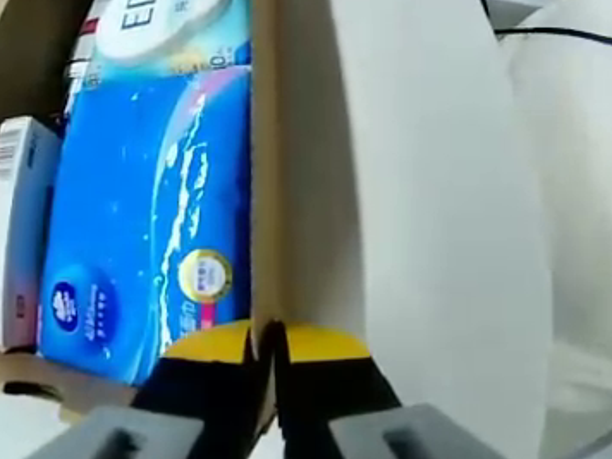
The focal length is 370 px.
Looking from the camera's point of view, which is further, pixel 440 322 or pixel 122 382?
pixel 440 322

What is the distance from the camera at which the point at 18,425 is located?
176 mm

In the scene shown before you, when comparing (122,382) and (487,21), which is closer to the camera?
(122,382)

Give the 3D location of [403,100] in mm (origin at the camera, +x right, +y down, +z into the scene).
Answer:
(58, -72, 196)

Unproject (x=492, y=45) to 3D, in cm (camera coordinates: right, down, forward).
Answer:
(13.2, -11.6, 19.9)

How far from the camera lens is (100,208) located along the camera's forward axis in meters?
0.130

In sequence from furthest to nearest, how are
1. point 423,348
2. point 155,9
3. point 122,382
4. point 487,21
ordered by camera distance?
1. point 487,21
2. point 423,348
3. point 155,9
4. point 122,382

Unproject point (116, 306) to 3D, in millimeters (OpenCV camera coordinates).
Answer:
(-71, 32, 123)

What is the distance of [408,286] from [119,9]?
0.689 ft

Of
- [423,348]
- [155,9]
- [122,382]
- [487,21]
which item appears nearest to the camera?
[122,382]

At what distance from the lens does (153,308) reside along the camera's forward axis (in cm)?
12.2

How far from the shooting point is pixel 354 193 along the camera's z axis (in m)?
0.190

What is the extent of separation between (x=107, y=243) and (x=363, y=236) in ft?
0.399

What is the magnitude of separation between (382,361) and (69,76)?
0.818ft

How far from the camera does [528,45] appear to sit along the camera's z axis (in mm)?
215

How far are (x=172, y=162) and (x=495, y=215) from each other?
166 mm

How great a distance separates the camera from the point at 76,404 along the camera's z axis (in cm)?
9.2

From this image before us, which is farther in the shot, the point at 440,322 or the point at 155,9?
the point at 440,322

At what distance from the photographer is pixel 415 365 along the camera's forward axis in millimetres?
173

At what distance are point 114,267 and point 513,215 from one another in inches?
7.83

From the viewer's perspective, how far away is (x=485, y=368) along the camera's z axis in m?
0.169

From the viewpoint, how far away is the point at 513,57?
22.0 cm

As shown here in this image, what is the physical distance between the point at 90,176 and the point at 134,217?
0.105 ft
